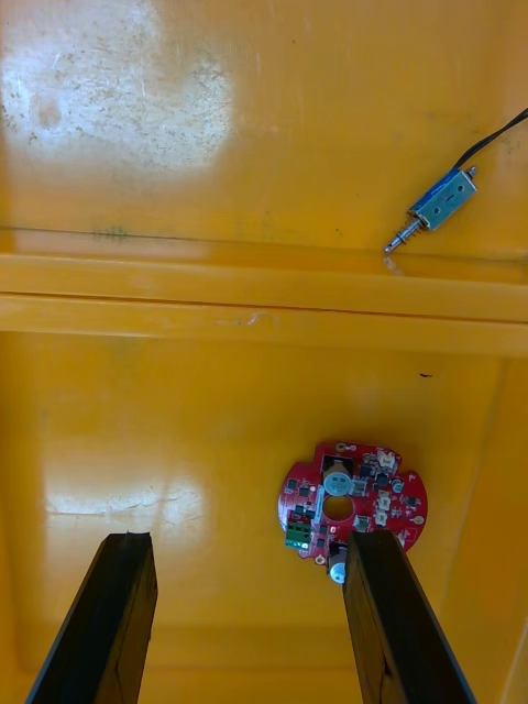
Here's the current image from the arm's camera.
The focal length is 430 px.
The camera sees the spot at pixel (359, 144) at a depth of 21.7 centimetres.
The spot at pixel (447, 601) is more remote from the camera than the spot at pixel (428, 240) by 7.3 centimetres.
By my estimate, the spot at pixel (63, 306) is 16.9 centimetres from the camera.
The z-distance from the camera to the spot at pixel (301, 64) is 20.6 centimetres.
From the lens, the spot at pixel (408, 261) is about 22.8 centimetres away.
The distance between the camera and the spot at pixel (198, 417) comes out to 25.8 centimetres.
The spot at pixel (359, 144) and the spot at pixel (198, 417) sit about 17.3 centimetres from each other.
